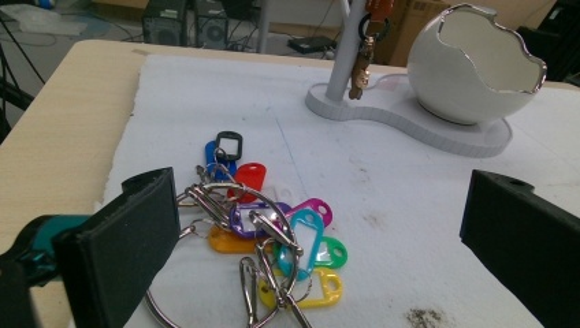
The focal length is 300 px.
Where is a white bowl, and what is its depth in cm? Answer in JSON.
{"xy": [476, 73], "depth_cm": 27.8}
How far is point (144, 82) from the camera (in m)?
0.304
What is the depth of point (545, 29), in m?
2.794
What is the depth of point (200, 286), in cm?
15.9
